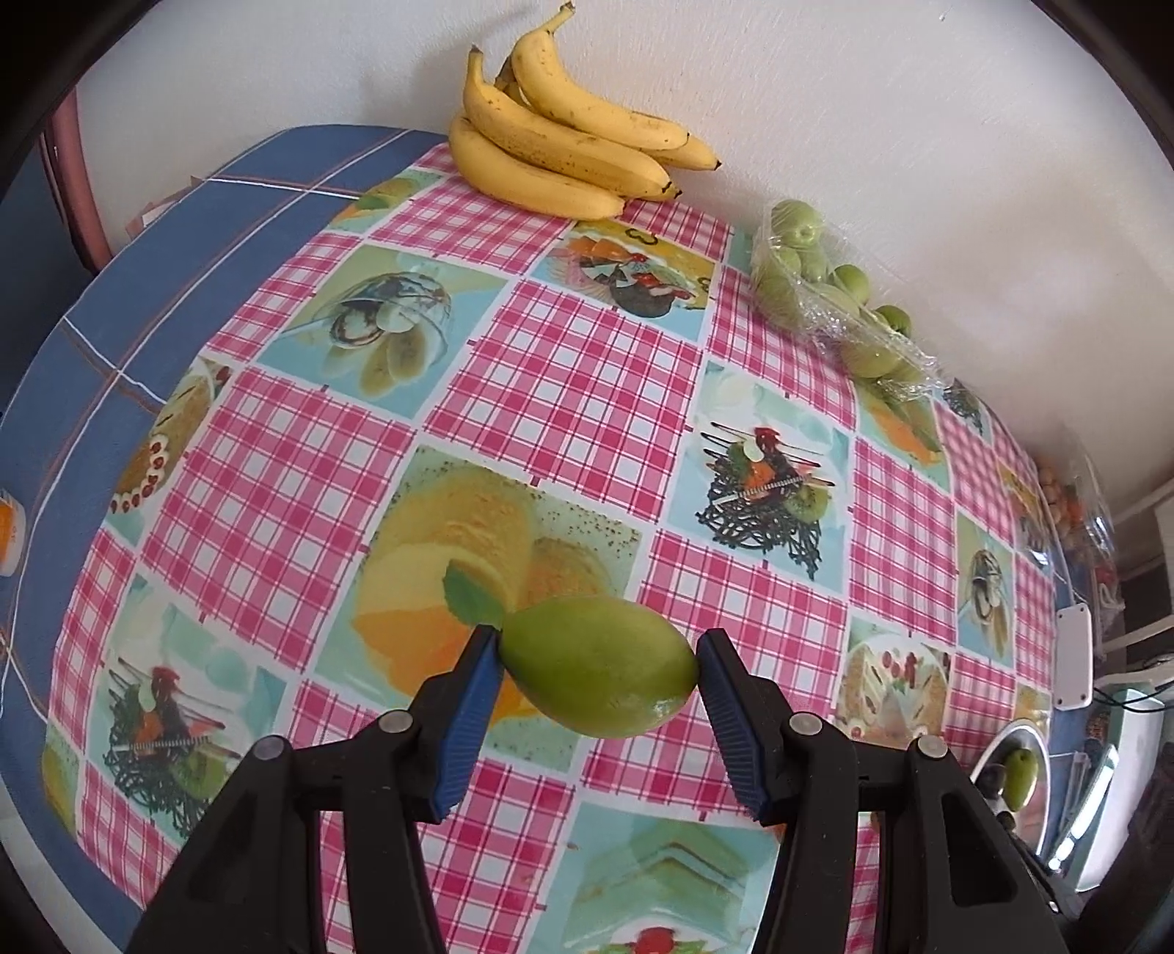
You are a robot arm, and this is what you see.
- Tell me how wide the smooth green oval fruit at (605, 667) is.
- 1.9 inches
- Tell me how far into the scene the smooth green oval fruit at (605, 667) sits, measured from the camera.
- 4.0 inches
